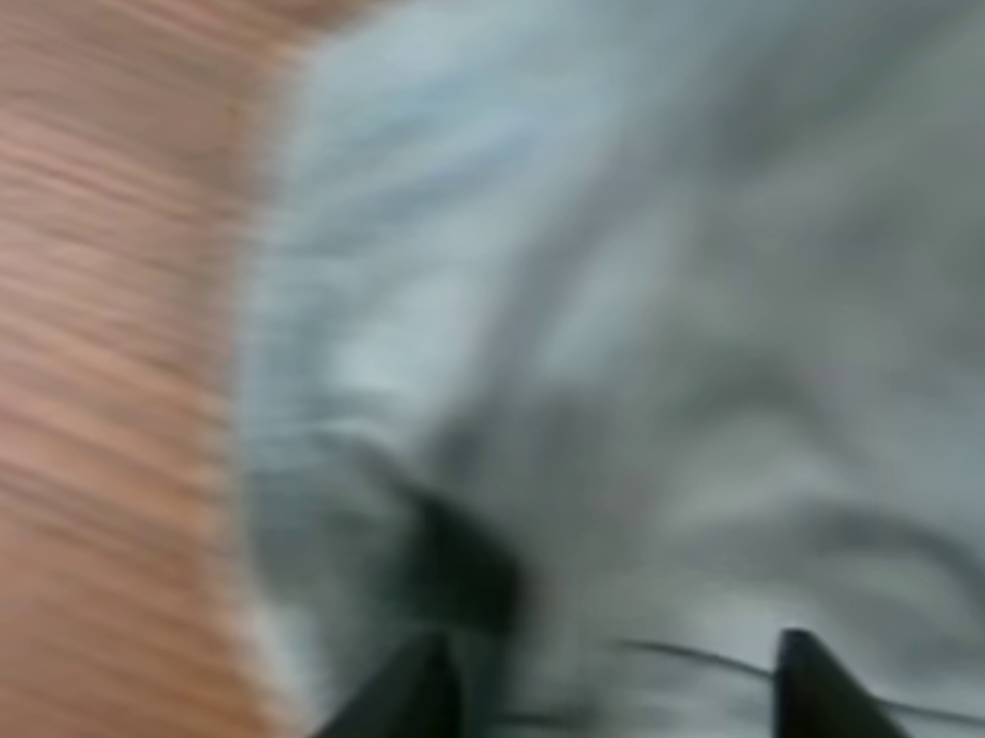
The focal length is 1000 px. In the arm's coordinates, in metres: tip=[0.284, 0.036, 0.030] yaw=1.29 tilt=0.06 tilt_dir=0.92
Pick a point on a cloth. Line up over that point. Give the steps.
Cloth: pixel (931, 228)
Going straight down, the gripper lands at: (598, 439)
Offset right in the image ≈ 0.040 m
Offset up in the image ≈ 0.029 m
Image right, in the arm's axes = (cos(yaw), sin(yaw)) = (cos(1.29), sin(1.29)) = (0.277, 0.961)
Image up, in the arm's axes = (-sin(yaw), cos(yaw)) = (-0.961, 0.277)
Move = offset right * image right + offset up * image up = 0.040 * (0.277, 0.961) + 0.029 * (-0.961, 0.277) = (-0.017, 0.046) m
Target = tip + move = (0.284, 0.036) + (-0.017, 0.046) = (0.267, 0.082) m
Length of the move = sqrt((-0.017)^2 + 0.046^2) = 0.049 m
Lined up before the move (within 0.02 m)? 0.049 >= 0.02, so no
